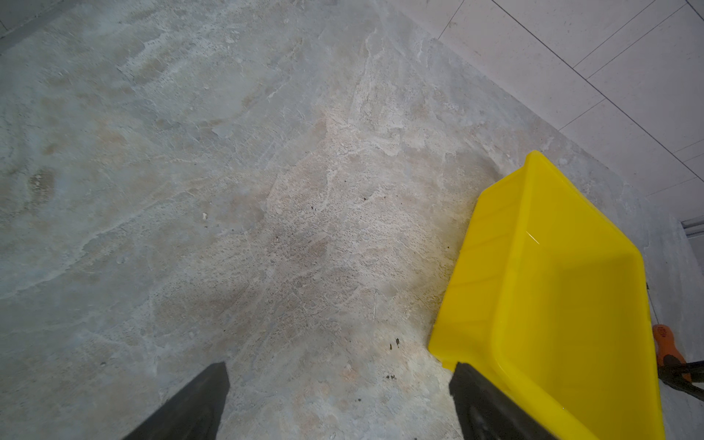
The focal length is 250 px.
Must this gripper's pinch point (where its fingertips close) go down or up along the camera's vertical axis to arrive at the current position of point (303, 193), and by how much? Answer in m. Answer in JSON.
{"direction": "up", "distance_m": 0.078}

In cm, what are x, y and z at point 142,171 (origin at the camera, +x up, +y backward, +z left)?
(3.7, -17.9, 14.8)

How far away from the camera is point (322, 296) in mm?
199

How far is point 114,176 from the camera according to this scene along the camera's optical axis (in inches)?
6.76

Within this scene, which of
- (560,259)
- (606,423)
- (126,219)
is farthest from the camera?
(560,259)

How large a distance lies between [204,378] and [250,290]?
10.5 cm

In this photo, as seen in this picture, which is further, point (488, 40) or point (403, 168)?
point (488, 40)

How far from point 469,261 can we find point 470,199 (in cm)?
10.8

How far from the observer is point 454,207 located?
0.969ft

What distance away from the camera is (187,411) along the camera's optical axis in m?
0.07

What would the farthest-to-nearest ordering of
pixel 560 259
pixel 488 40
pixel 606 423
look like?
pixel 488 40 > pixel 560 259 > pixel 606 423

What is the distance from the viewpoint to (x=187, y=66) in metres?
0.22

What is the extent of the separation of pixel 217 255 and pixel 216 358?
0.06 meters

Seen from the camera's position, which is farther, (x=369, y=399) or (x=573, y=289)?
(x=573, y=289)

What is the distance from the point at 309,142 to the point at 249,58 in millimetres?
104

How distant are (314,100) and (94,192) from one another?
0.20 m

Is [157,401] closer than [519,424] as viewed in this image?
No

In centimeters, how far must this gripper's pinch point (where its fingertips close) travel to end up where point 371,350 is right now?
11.7

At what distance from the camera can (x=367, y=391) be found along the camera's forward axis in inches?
7.40

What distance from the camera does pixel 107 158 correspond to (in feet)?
0.57

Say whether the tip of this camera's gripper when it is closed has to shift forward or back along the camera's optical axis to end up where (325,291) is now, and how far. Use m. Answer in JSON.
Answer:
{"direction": "forward", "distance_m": 0.108}

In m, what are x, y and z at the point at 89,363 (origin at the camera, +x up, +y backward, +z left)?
(-0.072, -0.137, 0.142)

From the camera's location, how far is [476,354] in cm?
16.8

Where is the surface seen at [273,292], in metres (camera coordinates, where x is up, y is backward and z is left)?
(-0.047, -0.187, 0.054)

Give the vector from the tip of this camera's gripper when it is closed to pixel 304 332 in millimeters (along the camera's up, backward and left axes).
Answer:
(-24, -91, 30)

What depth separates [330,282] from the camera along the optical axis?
206 millimetres

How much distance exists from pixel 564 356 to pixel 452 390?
0.27 metres
